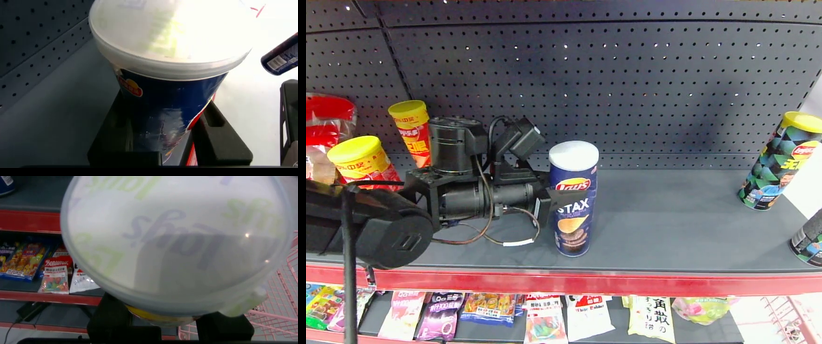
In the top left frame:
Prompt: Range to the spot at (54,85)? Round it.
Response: Around 30cm

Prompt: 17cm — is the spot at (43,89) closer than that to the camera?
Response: No

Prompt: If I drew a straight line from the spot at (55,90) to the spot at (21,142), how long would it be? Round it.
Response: Around 10cm

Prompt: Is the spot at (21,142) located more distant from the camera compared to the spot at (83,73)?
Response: No

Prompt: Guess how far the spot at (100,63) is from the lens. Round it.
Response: Around 33cm

